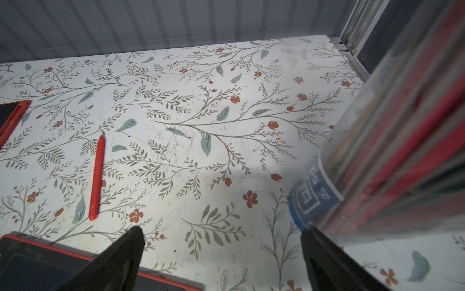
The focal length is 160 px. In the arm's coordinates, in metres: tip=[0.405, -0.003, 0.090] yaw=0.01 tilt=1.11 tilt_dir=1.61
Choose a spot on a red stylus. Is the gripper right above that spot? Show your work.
Red stylus: pixel (100, 143)
Spot straight below the gripper: (229, 251)
Gap right in the image ≈ -0.180 m
Gap up in the image ≈ 0.118 m
Image right, in the arm's axes = (cos(yaw), sin(yaw)) = (cos(0.01), sin(0.01)) = (1.000, 0.010)
Image up, in the arm's axes = (-sin(yaw), cos(yaw)) = (-0.010, 1.000)
Move = gap right · image right + gap up · image up = -0.180 · (1.000, 0.010) + 0.118 · (-0.010, 1.000) = (-0.181, 0.116) m
New position = tip + move = (0.405, -0.003) + (-0.181, 0.116) = (0.224, 0.113) m
Length of the move = √((-0.181)² + 0.116²) = 0.215 m
Lined up (within 0.02 m)? 0.215 ≥ 0.02, so no
